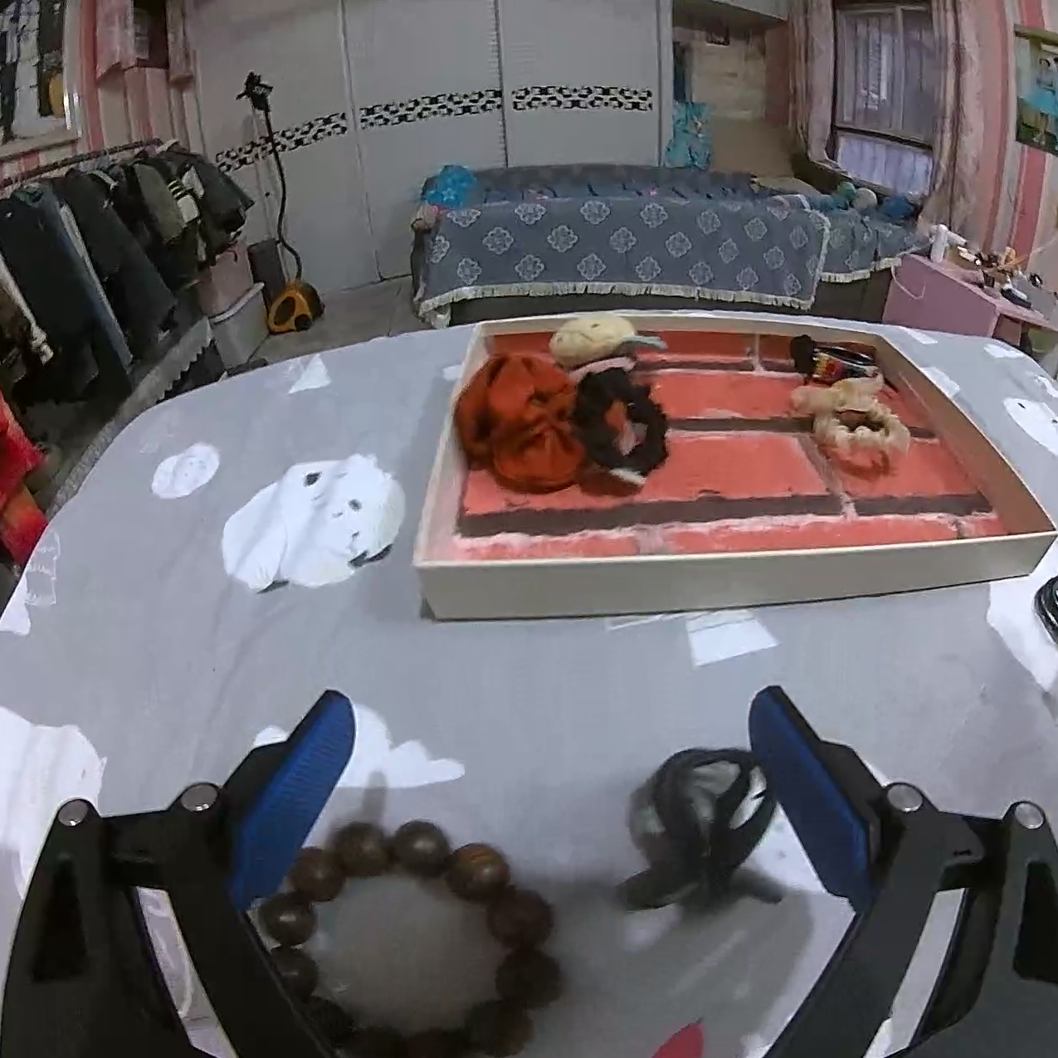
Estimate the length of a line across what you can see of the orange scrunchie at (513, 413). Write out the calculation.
Physical span ~ 6.8 cm
Edges: (508, 356), (527, 491)
Apparent span = sqrt((527 - 508)**2 + (491 - 356)**2) = 136 px
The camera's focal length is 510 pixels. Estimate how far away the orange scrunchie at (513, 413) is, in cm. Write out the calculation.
Distance = focal length * physical span / apparent span = 510 * 6.8 / 136 = 25.5 cm
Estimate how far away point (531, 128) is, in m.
2.409
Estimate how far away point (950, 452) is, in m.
0.269
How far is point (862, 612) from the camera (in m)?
0.195
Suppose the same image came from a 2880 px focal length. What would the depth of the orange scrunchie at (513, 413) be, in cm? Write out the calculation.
Distance = focal length * physical span / apparent span = 2880 * 6.8 / 136 = 144.0 cm
